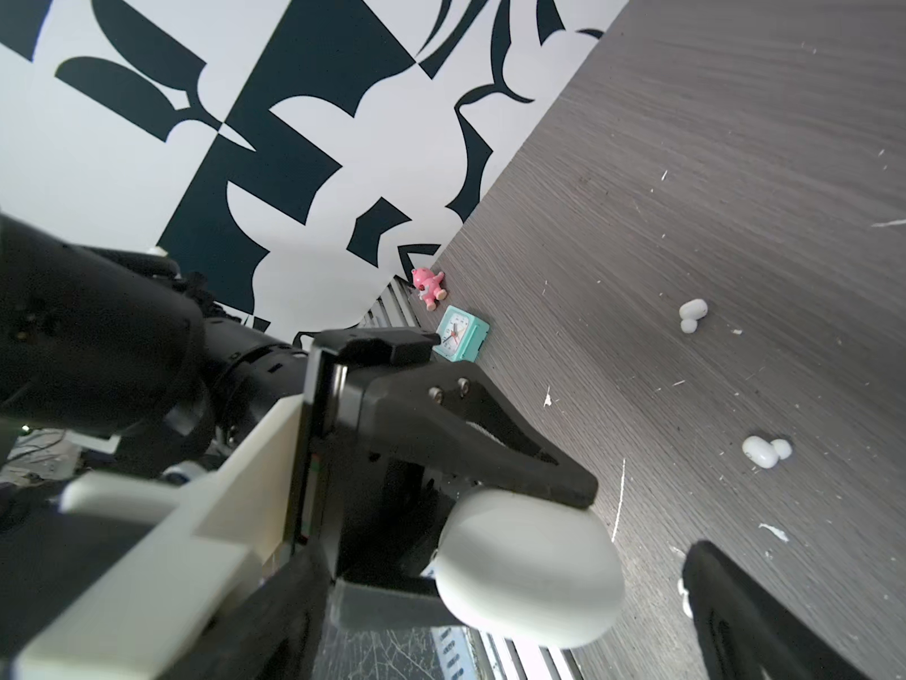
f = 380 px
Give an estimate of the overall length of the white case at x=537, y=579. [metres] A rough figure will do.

0.06

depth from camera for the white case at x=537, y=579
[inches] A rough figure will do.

4

